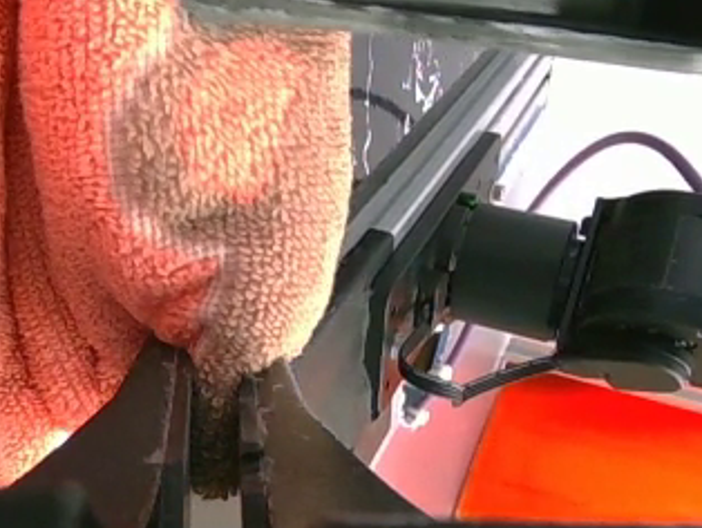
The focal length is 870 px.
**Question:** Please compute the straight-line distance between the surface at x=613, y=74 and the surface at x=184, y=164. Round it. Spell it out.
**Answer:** twenty-seven inches

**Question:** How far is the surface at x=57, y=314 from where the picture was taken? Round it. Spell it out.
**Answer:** five inches

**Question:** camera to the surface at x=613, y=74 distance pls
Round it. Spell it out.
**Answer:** twenty-nine inches

